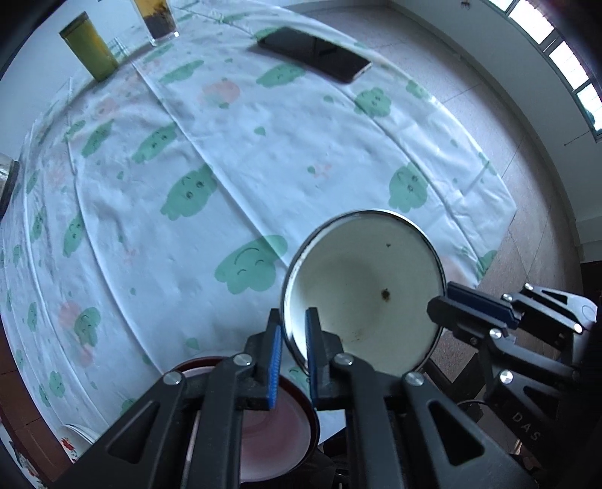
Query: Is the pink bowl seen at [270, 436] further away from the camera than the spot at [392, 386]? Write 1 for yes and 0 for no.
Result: 1
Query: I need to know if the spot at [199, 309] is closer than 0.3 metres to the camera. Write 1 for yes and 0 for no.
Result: 1
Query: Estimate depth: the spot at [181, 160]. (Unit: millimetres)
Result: ~210 millimetres.
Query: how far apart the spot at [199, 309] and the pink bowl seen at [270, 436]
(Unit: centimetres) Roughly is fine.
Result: ~13 centimetres.
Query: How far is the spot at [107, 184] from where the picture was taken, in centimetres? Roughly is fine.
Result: ~21 centimetres.
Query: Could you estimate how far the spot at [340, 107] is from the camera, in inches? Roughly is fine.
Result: ~9 inches.
